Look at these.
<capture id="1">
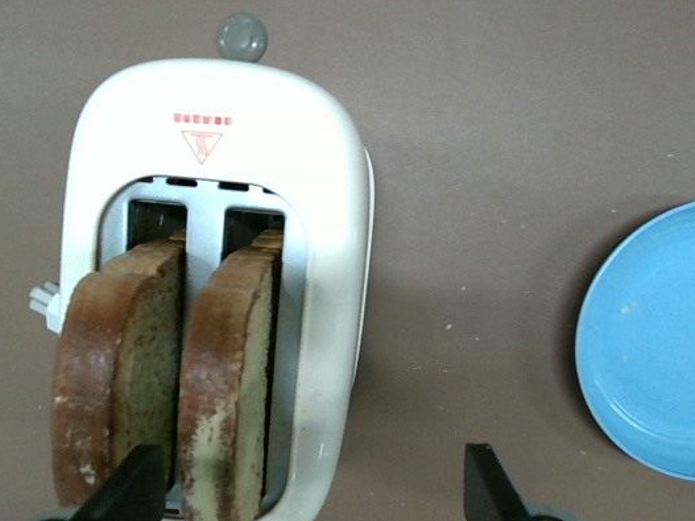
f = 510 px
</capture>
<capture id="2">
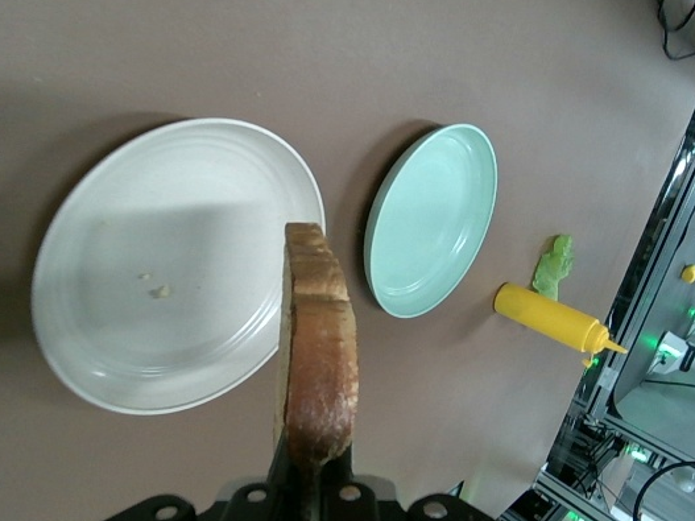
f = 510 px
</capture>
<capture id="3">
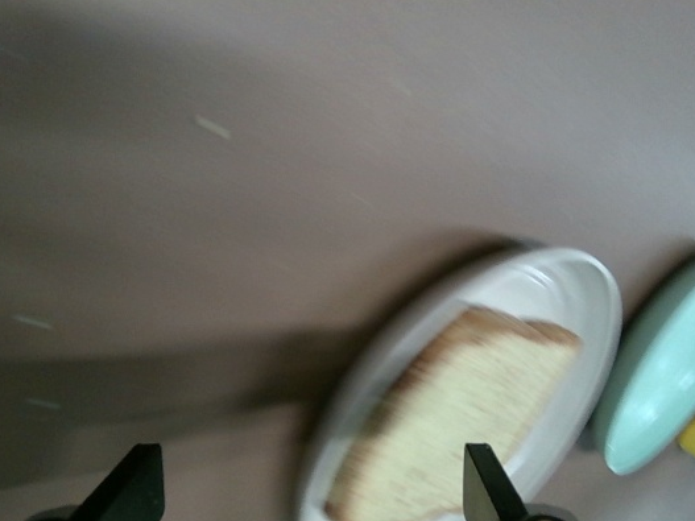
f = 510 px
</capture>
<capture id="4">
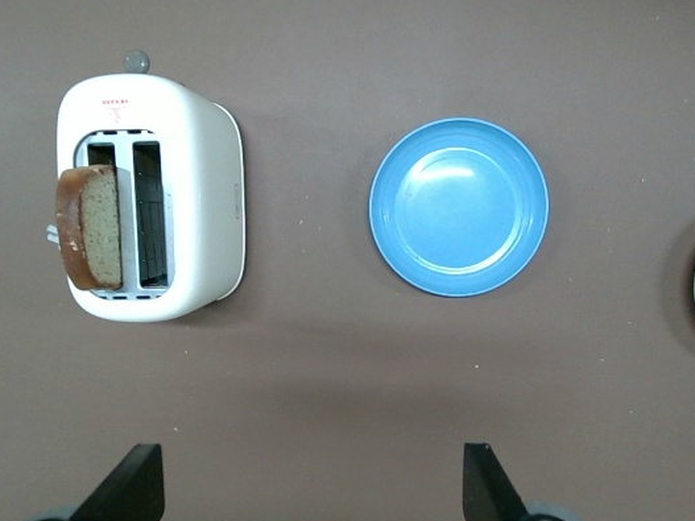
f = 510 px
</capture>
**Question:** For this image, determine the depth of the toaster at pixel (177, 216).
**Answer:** It's about 44.6 centimetres away.

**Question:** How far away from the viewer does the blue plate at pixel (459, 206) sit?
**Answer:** Approximately 58.2 centimetres.

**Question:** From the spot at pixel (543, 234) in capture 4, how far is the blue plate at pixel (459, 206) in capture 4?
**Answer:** It's about 9.7 centimetres.

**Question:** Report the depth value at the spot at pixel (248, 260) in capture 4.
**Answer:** Close to 61.0 centimetres.

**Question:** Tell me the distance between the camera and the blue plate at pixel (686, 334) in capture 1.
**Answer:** 35.7 centimetres.

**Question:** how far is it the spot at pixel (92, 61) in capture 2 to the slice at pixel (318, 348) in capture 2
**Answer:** Approximately 21.6 centimetres.

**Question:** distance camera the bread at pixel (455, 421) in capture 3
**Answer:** Depth: 20.9 centimetres.

